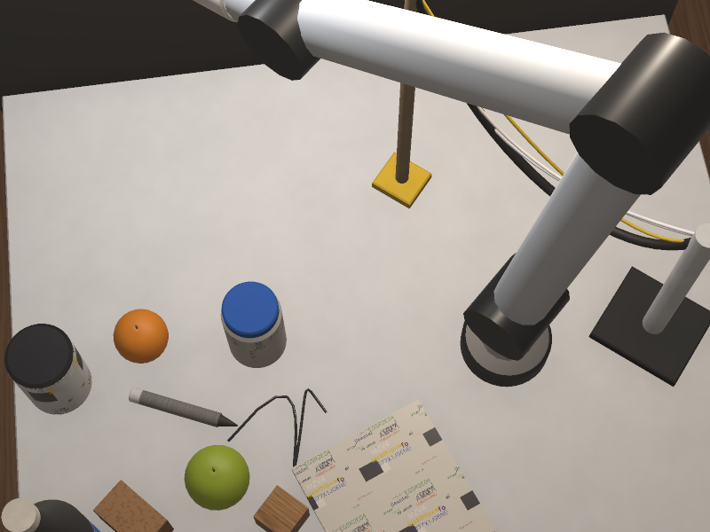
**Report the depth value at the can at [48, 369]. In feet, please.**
4.5 feet.

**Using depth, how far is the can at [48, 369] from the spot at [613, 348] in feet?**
2.1 feet.

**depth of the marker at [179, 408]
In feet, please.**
4.7 feet.

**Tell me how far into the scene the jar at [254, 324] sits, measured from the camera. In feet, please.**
4.5 feet.

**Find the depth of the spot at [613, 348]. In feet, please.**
4.8 feet.

